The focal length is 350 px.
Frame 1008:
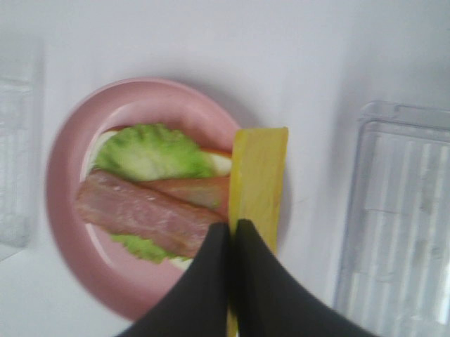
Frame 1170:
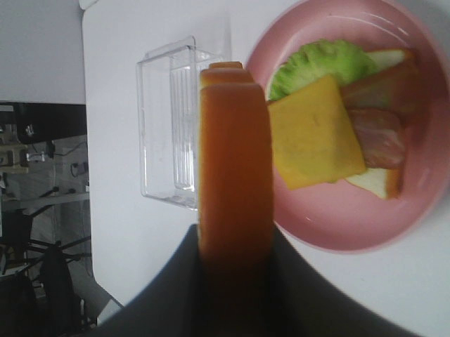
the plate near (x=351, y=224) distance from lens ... 30 cm
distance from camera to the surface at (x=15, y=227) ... 235 cm
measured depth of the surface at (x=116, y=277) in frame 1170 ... 69 cm
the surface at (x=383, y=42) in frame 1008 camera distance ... 26 cm
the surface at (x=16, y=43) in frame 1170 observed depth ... 67 cm
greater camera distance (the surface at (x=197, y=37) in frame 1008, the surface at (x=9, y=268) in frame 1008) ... the surface at (x=9, y=268) in frame 1008
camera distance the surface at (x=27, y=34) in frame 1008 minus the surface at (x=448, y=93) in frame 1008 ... 10 cm
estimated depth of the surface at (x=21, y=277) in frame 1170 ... 223 cm
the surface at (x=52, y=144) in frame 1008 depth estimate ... 31 cm
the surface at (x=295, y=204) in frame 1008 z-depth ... 28 cm
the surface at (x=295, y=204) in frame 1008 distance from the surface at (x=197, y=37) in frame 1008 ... 16 cm
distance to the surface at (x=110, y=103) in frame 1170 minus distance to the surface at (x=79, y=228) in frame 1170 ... -206 cm
